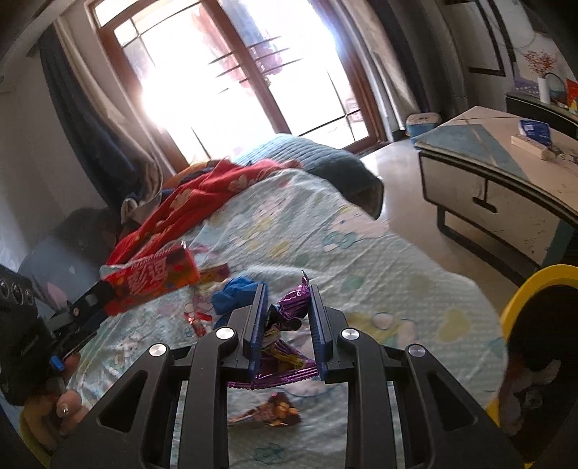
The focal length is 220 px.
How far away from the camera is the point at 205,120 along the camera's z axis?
1.396m

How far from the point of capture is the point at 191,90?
1.243 meters

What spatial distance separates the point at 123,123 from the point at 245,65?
0.937 meters

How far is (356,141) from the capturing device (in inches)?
70.87

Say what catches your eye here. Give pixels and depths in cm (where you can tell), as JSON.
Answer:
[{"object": "crumpled purple wrapper", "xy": [289, 310], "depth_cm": 11.4}, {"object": "yellow-rimmed bin", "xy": [520, 299]}]

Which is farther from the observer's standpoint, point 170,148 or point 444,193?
point 170,148

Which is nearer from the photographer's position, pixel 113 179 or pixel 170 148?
pixel 113 179

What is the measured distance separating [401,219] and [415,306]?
101.7 centimetres

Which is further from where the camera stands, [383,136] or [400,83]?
[383,136]

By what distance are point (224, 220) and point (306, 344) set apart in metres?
0.346

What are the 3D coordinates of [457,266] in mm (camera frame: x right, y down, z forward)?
(683, 119, 695)

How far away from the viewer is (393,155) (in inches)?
61.72

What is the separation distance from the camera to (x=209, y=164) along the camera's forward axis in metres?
1.255

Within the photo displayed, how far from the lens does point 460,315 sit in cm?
13.8

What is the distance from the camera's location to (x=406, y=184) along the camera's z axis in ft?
4.115

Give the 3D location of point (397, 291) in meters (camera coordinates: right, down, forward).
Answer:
(0.103, 0.051, 0.186)

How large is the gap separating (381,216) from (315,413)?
1.148 m

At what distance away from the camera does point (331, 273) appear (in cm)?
24.2
